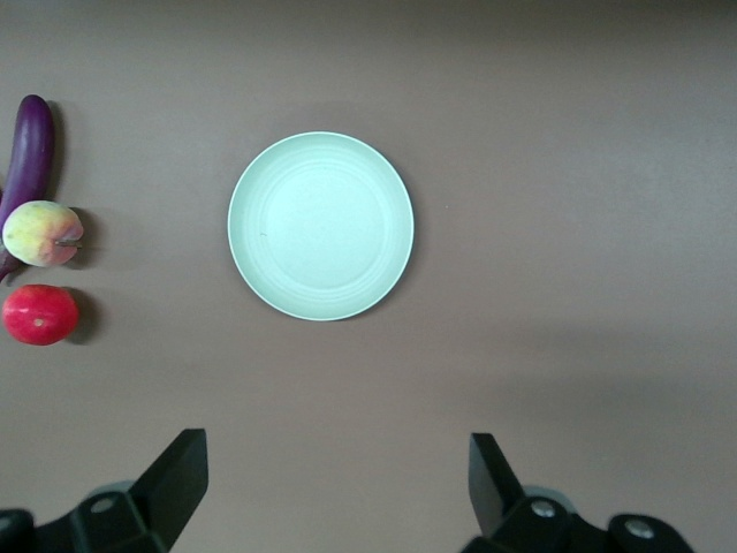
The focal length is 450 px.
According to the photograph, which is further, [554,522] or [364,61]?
[364,61]

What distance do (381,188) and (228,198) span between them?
7.69 inches

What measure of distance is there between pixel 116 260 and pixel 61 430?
0.840 ft

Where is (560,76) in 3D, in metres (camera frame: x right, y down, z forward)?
(0.220, -0.236, 0.517)

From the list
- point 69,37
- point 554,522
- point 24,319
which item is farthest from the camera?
point 69,37

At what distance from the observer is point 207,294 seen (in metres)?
0.579

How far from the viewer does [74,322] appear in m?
0.563

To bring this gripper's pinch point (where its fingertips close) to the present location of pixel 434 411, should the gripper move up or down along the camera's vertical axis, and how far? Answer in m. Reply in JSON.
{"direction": "down", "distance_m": 0.111}

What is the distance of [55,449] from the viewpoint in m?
0.619

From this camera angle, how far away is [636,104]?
0.513 metres

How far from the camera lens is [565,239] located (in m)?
0.535

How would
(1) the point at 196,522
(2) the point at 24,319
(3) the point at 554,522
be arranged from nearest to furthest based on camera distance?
(3) the point at 554,522 < (2) the point at 24,319 < (1) the point at 196,522

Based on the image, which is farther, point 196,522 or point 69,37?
point 196,522

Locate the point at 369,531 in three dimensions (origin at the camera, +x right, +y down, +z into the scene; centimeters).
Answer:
(-0.3, 33.9, 59.3)

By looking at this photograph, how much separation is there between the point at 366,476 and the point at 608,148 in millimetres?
507

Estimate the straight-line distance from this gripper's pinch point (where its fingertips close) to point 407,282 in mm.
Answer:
399

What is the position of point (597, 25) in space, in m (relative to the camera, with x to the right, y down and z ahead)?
(0.260, -0.291, 0.508)

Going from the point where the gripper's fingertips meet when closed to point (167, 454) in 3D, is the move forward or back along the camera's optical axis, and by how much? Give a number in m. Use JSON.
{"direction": "back", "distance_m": 0.034}

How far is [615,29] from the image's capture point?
19.95 inches

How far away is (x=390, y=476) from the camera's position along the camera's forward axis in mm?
582

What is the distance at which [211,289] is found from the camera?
0.578 meters

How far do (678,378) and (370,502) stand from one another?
16.51 inches

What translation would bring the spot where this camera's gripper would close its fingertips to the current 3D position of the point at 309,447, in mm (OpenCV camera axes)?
(-72, 164, 424)

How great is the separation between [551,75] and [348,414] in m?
0.482

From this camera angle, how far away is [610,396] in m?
0.549

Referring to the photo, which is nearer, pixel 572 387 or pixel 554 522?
pixel 554 522

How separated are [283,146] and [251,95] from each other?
0.082 m
